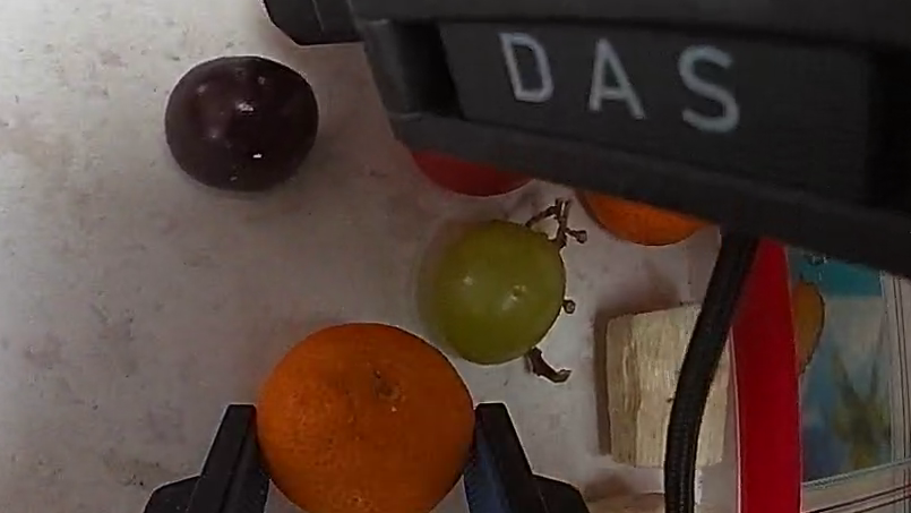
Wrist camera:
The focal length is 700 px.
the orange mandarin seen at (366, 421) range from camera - 101 mm
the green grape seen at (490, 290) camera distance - 127 mm
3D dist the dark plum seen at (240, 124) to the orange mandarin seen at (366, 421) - 55 mm
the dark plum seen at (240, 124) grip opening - 28 mm
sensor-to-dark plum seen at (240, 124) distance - 118 mm
